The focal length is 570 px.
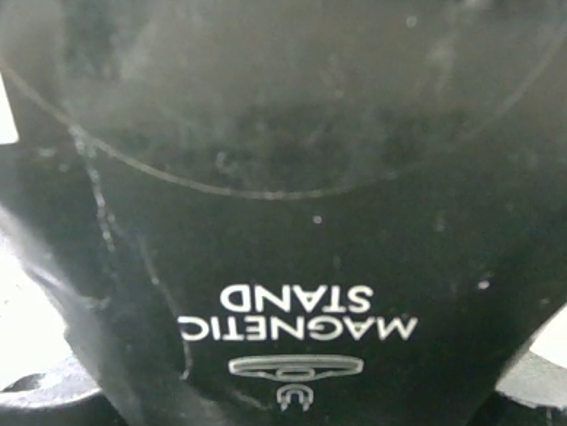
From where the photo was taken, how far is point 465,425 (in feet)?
0.10

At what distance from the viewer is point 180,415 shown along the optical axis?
3.3 cm

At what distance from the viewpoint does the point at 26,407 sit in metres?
0.04

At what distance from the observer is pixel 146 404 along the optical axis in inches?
1.33

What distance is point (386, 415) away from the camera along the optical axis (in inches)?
1.29

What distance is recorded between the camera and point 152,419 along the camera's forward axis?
1.31 inches

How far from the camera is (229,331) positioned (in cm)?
3.2

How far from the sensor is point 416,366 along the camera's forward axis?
0.04 m

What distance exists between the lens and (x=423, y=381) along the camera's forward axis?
0.04 meters
